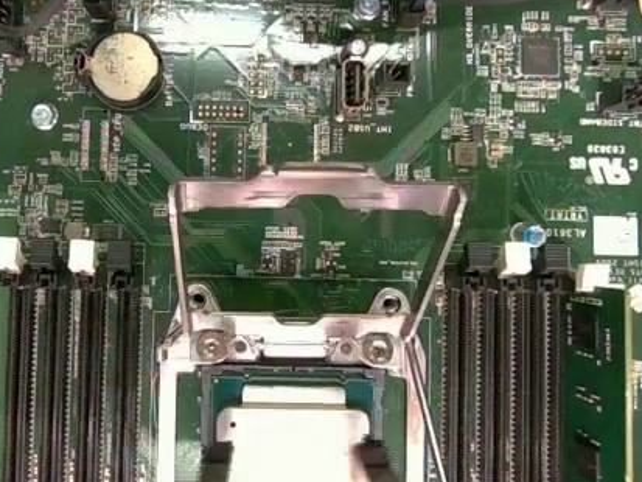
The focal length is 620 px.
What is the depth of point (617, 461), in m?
0.146
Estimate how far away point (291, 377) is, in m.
0.171
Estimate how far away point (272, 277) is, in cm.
17.8
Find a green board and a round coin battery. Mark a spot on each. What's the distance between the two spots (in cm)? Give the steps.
Green board: pixel (529, 136), depth ≈ 18.1 cm
Round coin battery: pixel (126, 67), depth ≈ 17.5 cm
Difference in the image plane ≈ 11.9 cm
Depth difference = 18.1 − 17.5 = 0.6 cm
Distance = √(difference in the image plane² + depth difference²) = √(11.9² + 0.6²) = 11.9 cm
